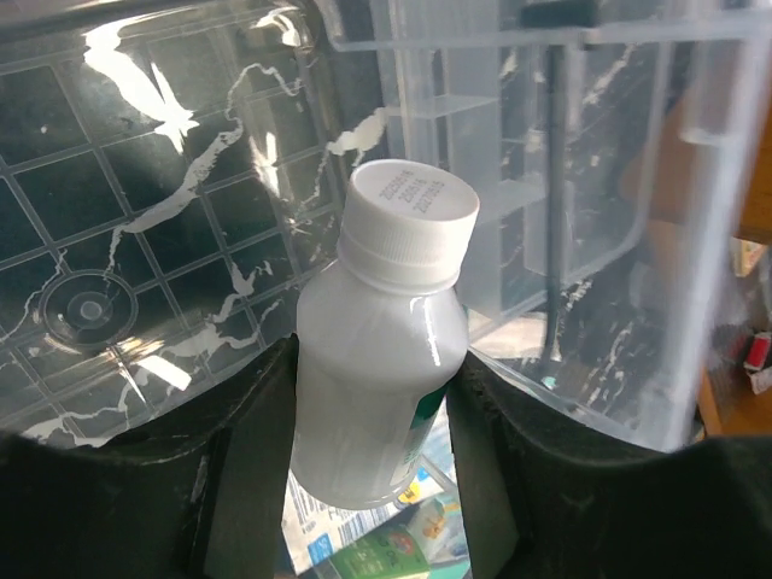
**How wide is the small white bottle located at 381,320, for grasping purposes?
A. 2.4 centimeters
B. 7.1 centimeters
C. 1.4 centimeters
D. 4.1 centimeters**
D

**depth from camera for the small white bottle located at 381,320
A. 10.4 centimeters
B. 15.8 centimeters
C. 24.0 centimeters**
A

